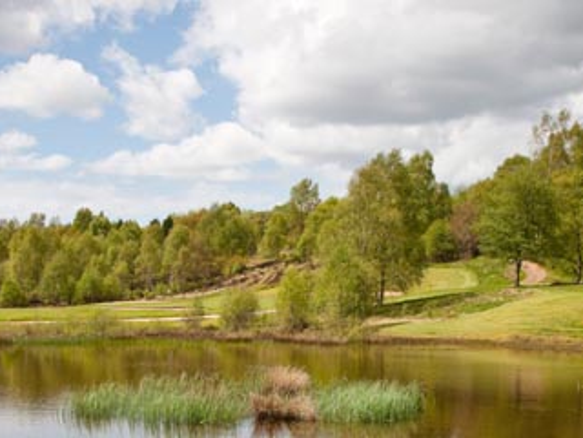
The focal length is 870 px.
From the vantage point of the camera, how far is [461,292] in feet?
193

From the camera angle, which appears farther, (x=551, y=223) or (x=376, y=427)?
(x=551, y=223)

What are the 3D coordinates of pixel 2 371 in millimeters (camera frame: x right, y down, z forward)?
(-11827, 6229, 35113)

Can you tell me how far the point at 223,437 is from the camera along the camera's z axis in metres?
20.0

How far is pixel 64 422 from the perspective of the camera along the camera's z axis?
22130mm

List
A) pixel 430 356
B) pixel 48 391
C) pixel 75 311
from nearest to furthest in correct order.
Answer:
pixel 48 391
pixel 430 356
pixel 75 311

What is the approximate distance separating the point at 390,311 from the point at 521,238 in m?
10.6

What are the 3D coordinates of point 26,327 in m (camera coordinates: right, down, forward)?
(-16.57, 6.77, 53.67)

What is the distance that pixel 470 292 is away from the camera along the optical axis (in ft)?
190

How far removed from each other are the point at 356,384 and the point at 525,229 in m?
37.9

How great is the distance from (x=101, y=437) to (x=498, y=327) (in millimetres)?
30989

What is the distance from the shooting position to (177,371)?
3425 centimetres

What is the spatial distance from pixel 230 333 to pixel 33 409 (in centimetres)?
2879

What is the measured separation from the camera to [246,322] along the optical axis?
54.0 meters

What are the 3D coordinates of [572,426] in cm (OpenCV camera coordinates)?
(679, 500, 2148)

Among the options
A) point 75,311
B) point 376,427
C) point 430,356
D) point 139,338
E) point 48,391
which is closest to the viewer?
point 376,427

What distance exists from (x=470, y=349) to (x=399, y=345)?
4294 millimetres

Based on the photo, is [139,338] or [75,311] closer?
[139,338]

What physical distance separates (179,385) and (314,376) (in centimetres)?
836

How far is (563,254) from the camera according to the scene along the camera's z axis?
2510 inches

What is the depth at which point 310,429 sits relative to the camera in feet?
68.2

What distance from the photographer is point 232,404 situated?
2247 cm

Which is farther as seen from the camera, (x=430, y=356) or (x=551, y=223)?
(x=551, y=223)
